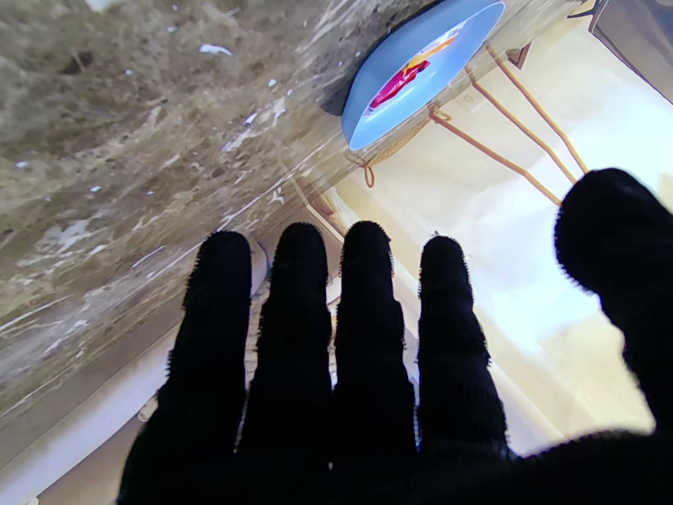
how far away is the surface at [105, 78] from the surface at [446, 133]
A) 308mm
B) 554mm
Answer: B
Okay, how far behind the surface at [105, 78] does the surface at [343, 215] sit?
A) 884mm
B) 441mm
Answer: B
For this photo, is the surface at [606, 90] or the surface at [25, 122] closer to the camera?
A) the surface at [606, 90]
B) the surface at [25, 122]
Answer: B
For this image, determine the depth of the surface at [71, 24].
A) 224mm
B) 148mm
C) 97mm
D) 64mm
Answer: C
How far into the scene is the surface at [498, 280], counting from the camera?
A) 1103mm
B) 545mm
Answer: B
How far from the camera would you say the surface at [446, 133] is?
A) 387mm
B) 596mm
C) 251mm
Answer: B
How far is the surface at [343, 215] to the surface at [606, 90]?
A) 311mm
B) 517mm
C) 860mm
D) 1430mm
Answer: B
